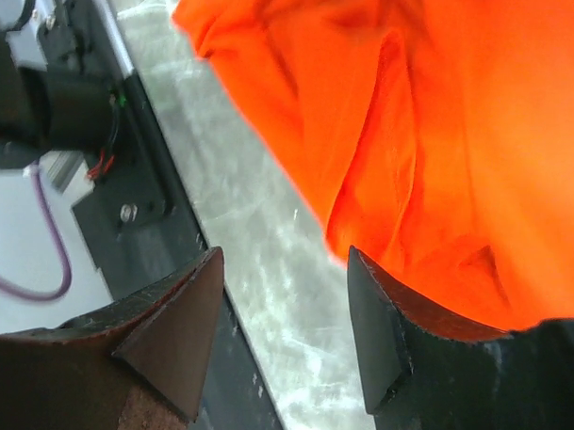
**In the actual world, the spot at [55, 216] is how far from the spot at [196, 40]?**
around 234 millimeters

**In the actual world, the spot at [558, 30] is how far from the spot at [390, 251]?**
around 136 millimeters

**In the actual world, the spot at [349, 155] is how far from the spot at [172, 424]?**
around 157 millimeters

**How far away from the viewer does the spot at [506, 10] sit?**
around 178 millimeters

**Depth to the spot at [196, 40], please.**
around 249 millimeters

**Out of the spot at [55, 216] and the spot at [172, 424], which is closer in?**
the spot at [172, 424]

